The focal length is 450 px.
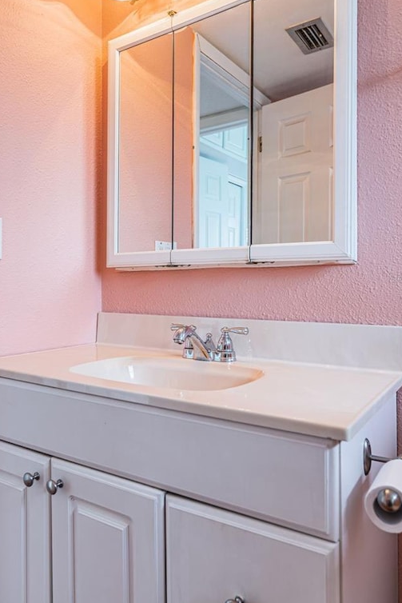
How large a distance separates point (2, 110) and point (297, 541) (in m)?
1.23

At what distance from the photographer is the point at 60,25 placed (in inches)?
53.3

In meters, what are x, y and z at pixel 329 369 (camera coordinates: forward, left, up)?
(1.08, -0.30, -0.16)

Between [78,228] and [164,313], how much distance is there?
1.34 feet

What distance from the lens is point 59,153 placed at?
1.37m

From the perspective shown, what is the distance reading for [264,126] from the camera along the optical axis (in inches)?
46.6

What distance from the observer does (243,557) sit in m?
0.75

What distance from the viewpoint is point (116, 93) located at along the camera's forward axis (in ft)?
4.79

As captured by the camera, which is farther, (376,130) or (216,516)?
(376,130)

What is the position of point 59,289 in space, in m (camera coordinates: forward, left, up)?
(1.40, 0.45, 0.04)

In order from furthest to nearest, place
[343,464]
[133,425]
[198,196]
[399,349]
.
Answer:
1. [198,196]
2. [399,349]
3. [133,425]
4. [343,464]

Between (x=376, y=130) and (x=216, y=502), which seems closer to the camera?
(x=216, y=502)

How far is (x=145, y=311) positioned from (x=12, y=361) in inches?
17.3

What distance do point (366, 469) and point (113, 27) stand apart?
5.00 feet

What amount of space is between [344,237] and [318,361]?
1.00 feet

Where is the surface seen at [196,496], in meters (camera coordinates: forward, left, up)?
(0.79, 0.01, -0.33)

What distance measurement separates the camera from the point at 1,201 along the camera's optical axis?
3.97 ft

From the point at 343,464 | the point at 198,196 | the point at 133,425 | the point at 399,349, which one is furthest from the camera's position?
the point at 198,196

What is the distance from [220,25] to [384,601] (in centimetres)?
145

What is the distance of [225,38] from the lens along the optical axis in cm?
124

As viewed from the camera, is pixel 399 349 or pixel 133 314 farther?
pixel 133 314

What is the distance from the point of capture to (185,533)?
2.65ft

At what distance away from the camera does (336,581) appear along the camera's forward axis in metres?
0.68
